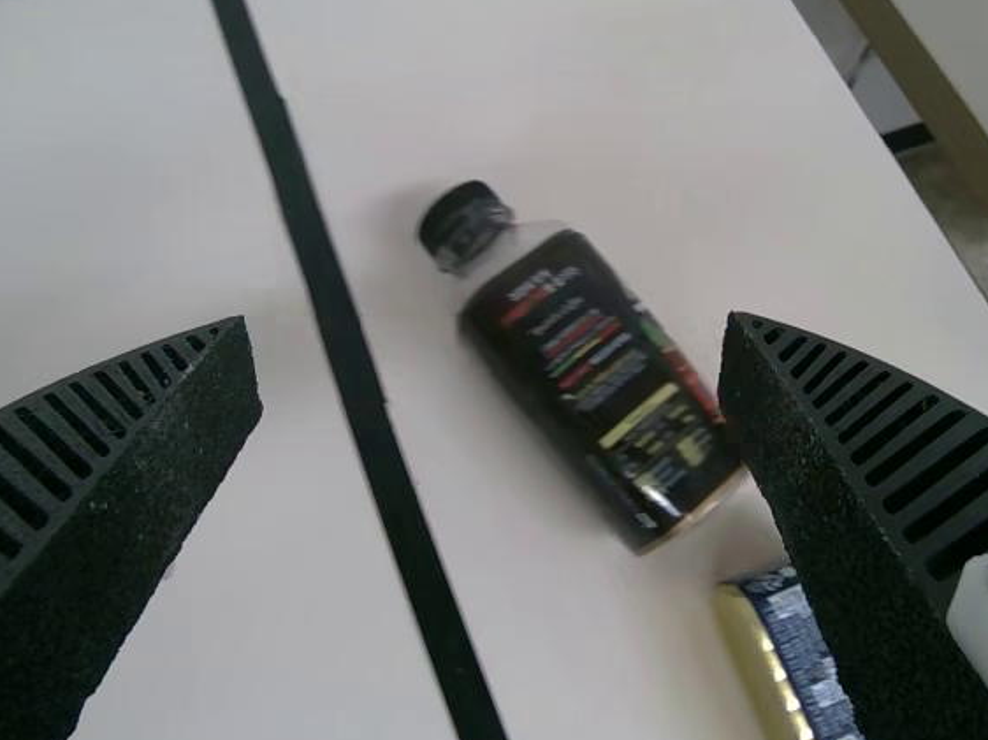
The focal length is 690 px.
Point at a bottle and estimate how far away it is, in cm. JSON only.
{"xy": [573, 345], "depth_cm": 26.4}
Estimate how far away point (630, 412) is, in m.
0.257
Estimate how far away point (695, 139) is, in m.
0.381
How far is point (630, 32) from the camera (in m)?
0.403
